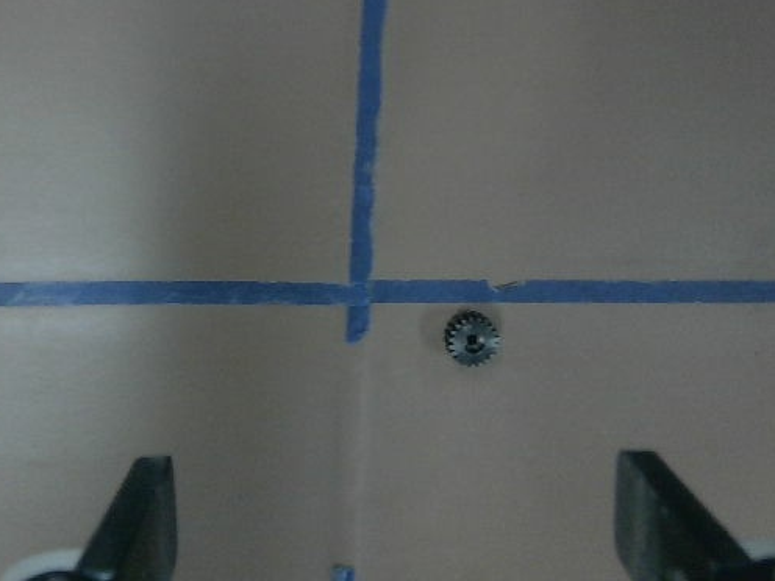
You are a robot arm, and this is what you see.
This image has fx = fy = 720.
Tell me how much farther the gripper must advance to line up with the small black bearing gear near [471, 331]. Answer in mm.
About 149 millimeters, forward only.
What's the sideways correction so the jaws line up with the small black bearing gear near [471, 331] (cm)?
4.5 centimeters right to line up with the small black bearing gear near [471, 331].
